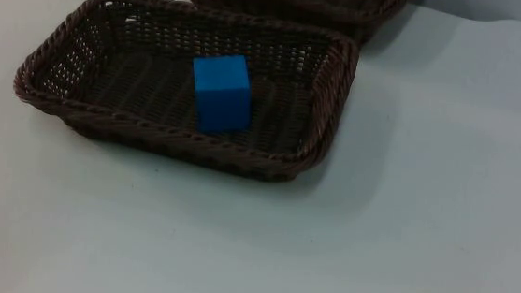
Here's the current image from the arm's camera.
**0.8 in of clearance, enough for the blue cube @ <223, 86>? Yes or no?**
No.

